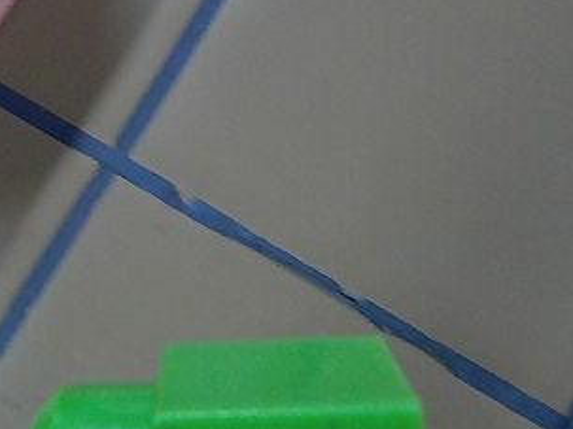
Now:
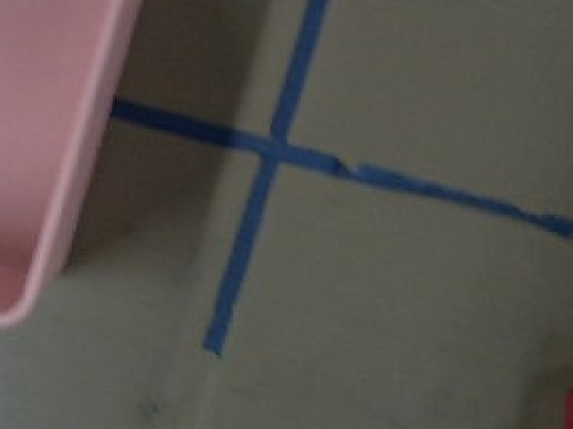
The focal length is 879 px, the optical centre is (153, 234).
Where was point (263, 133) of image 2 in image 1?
[108, 142]
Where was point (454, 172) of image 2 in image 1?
[287, 234]
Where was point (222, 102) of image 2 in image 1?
[75, 103]
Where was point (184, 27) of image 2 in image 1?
[62, 22]
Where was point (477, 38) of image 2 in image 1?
[342, 110]
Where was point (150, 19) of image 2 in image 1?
[31, 6]
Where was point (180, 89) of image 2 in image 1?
[40, 79]
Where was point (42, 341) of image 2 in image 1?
out of view
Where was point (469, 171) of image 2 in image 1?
[302, 236]
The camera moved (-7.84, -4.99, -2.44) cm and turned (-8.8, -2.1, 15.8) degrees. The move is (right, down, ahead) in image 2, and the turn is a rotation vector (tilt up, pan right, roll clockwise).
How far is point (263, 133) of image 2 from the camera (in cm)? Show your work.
In image 1: (108, 142)
Lens distortion: small
Corrected for the turn = (108, 142) rotated by (8.8, 2.1, -15.8) degrees = (96, 16)
Disparity in x = 96 - 263 = -167 px
Pixels from centre = 96 - 153 = -57 px
Depth = (focal length * move right - pixels from centre * move ahead) / disparity = (879 * (-7.84) - (-57) * (-2.44)) / (-167) = (-6891.36 - 139.08) / (-167) = -7030.44 / (-167) = 42.1 cm
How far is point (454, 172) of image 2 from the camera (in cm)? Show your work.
In image 1: (287, 234)
Lens distortion: small
Corrected for the turn = (287, 234) rotated by (8.8, 2.1, -15.8) degrees = (298, 57)
Disparity in x = 298 - 454 = -156 px
Pixels from centre = 298 - 153 = 145 px
Depth = (focal length * move right - pixels from centre * move ahead) / disparity = (879 * (-7.84) - 145 * (-2.44)) / (-156) = (-6891.36 - (-353.8)) / (-156) = -6537.56 / (-156) = 41.9 cm
